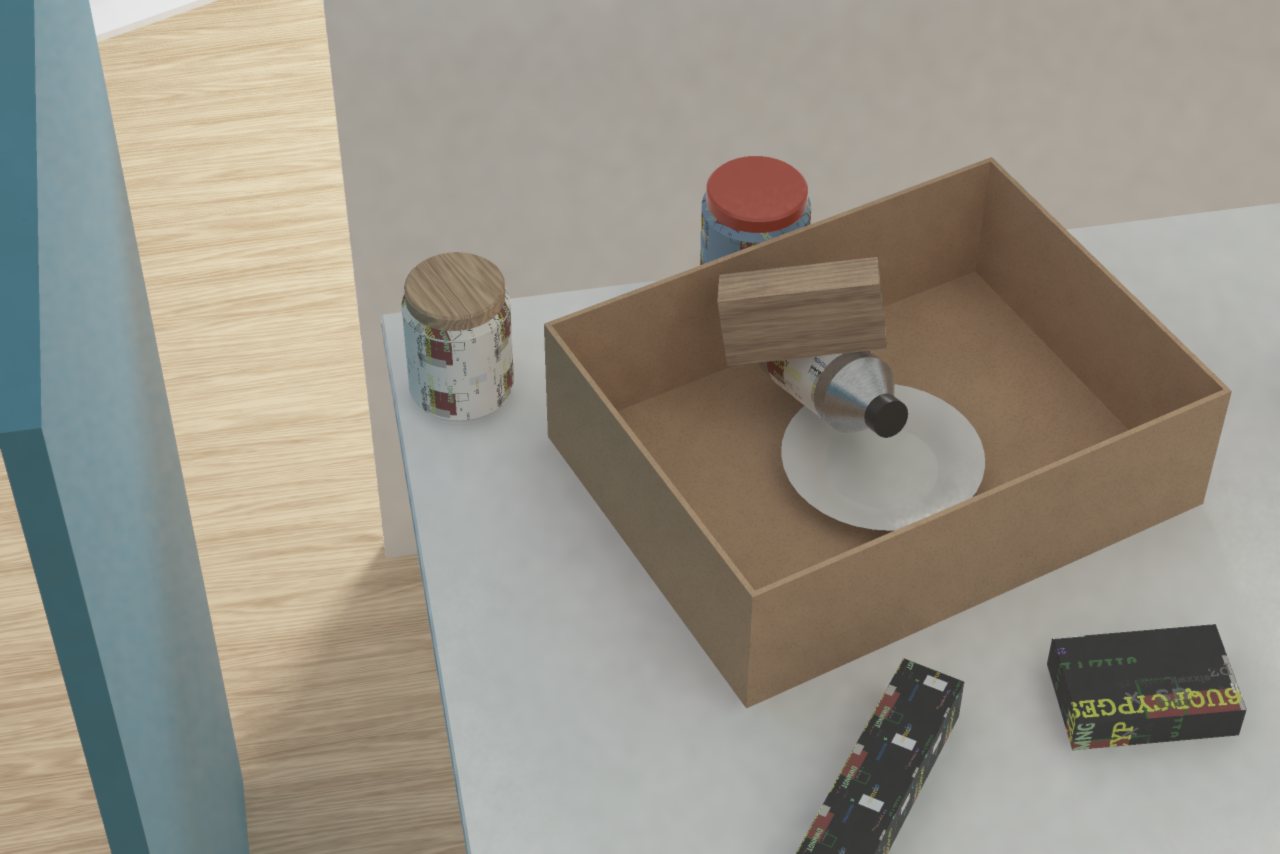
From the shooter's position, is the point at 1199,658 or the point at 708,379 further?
the point at 708,379

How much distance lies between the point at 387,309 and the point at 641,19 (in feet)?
1.304

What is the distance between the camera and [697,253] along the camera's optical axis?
2.332 m

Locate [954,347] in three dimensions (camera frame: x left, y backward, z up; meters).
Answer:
(-0.252, -1.909, 0.064)

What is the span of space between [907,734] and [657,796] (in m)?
0.173

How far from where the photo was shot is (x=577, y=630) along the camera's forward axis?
170.9 cm

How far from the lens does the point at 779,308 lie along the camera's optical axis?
1759 millimetres

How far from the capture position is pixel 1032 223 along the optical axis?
1.865m

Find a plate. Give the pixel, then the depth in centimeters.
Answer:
[886,467], 181.2 centimeters

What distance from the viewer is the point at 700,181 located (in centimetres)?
226.7

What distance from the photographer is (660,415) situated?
6.086 ft

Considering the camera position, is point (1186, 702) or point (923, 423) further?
point (923, 423)

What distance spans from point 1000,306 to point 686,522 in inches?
17.14

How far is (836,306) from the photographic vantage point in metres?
1.756

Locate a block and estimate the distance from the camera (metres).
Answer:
[802,311], 1.759 metres

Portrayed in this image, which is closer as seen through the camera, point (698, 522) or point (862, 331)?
point (698, 522)

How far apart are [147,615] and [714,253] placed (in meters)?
0.577

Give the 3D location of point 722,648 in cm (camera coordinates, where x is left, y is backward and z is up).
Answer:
(-5.7, -166.0, -15.4)

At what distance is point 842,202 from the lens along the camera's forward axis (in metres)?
2.320
